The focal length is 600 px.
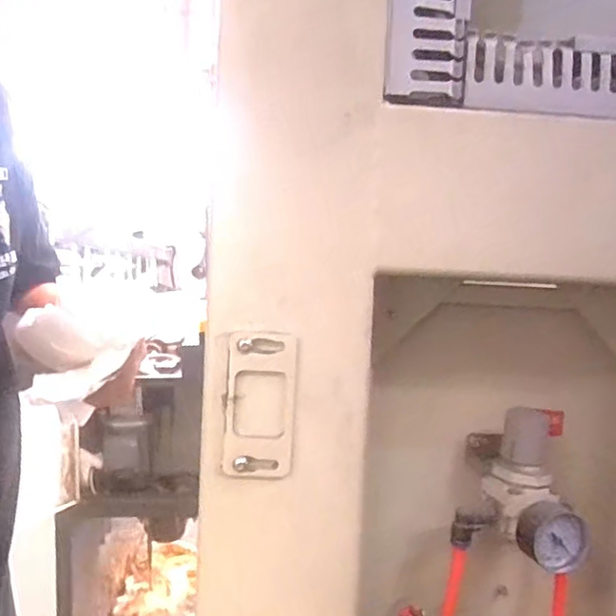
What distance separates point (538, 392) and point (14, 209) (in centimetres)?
52.7

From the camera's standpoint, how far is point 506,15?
1.374 ft

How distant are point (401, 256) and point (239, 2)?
0.580 ft

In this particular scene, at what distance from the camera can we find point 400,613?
1.504 feet

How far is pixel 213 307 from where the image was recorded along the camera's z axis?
349 millimetres

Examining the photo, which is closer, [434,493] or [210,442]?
[210,442]

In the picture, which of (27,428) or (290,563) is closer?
(290,563)

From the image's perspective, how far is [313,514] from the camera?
35.2 cm

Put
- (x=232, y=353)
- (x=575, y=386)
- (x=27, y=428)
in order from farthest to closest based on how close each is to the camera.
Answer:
(x=27, y=428), (x=575, y=386), (x=232, y=353)

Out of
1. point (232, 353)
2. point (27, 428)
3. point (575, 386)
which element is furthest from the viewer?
point (27, 428)

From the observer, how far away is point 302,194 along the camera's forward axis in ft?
1.150

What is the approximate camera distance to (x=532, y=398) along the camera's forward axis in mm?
464

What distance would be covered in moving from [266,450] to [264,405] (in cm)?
2.6

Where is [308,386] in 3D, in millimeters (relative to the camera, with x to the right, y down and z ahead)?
(0, 46, 350)

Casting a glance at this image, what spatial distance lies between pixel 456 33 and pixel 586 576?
41.2cm

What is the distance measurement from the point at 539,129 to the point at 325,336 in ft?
0.579

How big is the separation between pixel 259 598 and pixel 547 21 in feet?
1.351

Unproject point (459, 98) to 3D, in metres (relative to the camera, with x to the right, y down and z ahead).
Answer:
(0.090, -0.124, 0.352)

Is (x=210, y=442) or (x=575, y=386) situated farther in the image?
(x=575, y=386)

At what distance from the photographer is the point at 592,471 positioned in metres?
0.458

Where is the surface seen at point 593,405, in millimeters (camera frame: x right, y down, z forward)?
(218, 74, 455)

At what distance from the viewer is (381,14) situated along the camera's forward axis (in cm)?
34.3

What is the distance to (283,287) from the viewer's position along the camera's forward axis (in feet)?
1.153
